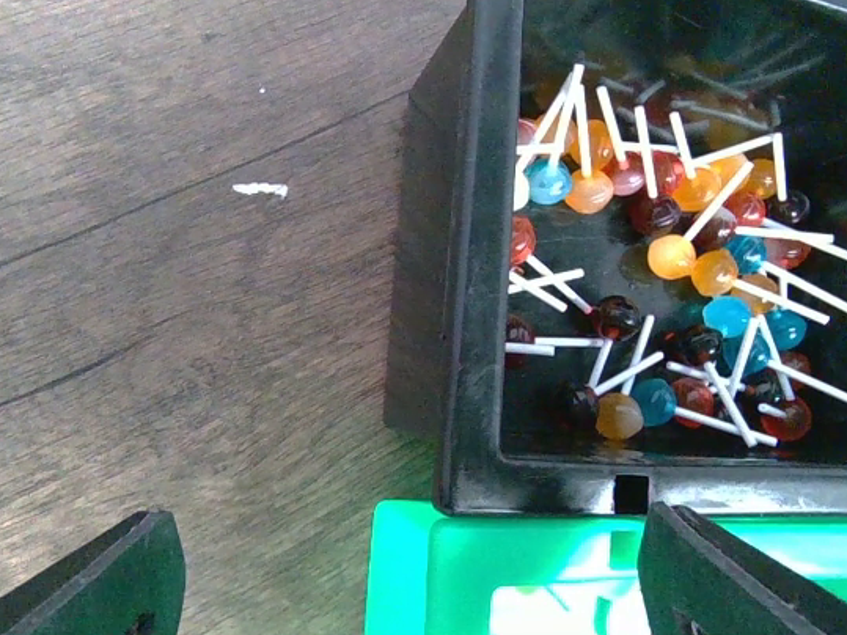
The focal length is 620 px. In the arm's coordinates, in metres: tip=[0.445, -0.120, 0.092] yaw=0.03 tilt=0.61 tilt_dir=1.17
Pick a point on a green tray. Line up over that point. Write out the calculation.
Green tray: at (439, 568)
Spot straight below the gripper: (403, 538)
Error right in the image ≈ 0.005 m
Error up in the image ≈ -0.004 m
Image right, in the arm's axes = (cos(yaw), sin(yaw)) = (cos(0.03), sin(0.03)) = (1.000, 0.030)
Image up, in the arm's axes = (-sin(yaw), cos(yaw)) = (-0.030, 1.000)
Move = error right × image right + error up × image up = 0.005 × (1.000, 0.030) + (-0.004) × (-0.030, 1.000) = (0.005, -0.004) m
Goal = tip + move = (0.445, -0.120) + (0.005, -0.004) = (0.450, -0.124) m
Distance to move = √(0.005² + (-0.004)²) = 0.006 m
Lined up before the move (within 0.02 m)? 0.006 < 0.02, so yes
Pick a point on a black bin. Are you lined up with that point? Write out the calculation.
Black bin: at (553, 2)
Spot straight below the gripper: (403, 538)
Error right in the image ≈ 0.041 m
Error up in the image ≈ 0.112 m
Image right, in the arm's axes = (cos(yaw), sin(yaw)) = (cos(0.03), sin(0.03)) = (1.000, 0.030)
Image up, in the arm's axes = (-sin(yaw), cos(yaw)) = (-0.030, 1.000)
Move = error right × image right + error up × image up = 0.041 × (1.000, 0.030) + 0.112 × (-0.030, 1.000) = (0.038, 0.113) m
Goal = tip + move = (0.445, -0.120) + (0.038, 0.113) = (0.483, -0.007) m
Distance to move = √(0.038² + 0.113²) = 0.119 m
Lined up (within 0.02 m)? 0.119 ≥ 0.02, so no
